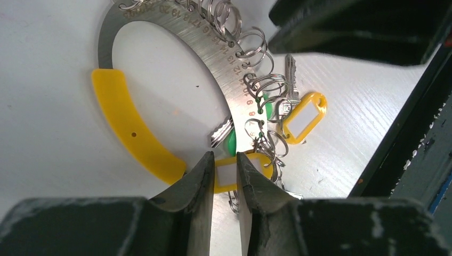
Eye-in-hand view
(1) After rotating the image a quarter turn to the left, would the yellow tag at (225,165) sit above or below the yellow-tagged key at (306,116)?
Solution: Below.
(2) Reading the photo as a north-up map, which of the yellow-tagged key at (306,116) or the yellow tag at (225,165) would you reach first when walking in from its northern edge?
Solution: The yellow-tagged key.
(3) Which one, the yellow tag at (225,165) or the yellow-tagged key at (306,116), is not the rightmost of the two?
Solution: The yellow tag.
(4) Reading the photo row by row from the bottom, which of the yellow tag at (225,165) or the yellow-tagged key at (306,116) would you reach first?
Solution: The yellow tag.
